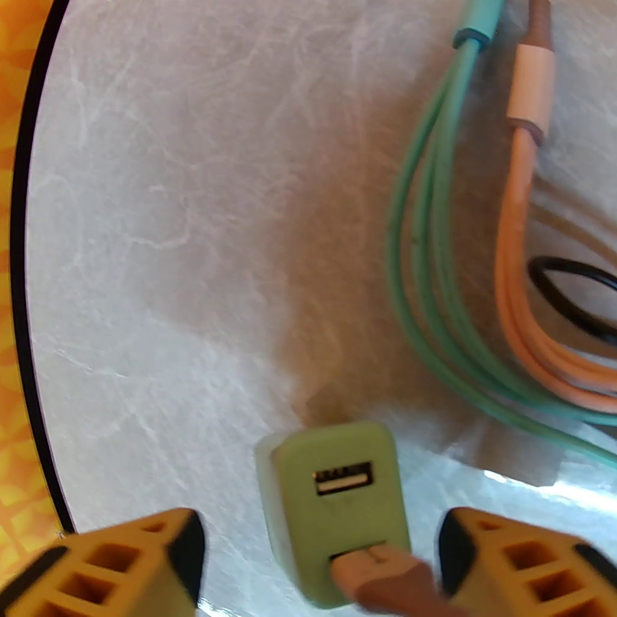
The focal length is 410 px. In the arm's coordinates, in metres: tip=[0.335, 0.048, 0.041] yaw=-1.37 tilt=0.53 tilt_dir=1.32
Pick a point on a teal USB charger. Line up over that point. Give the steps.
Teal USB charger: at (329, 482)
Where the gripper would land: (287, 508)
Offset right in the image ≈ 0.010 m
Offset up in the image ≈ 0.011 m
Image right, in the arm's axes = (cos(yaw), sin(yaw)) = (cos(-1.37), sin(-1.37)) = (0.199, -0.980)
Image up, in the arm's axes = (-sin(yaw), cos(yaw)) = (0.980, 0.199)
Move = offset right * image right + offset up * image up = 0.010 * (0.199, -0.980) + 0.011 * (0.980, 0.199) = (0.013, -0.008) m
Goal = tip + move = (0.335, 0.048) + (0.013, -0.008) = (0.348, 0.040) m
Distance to move = sqrt(0.013^2 + (-0.008)^2) = 0.015 m
Lined up to begin with (within 0.02 m)? 0.015 < 0.02, so yes
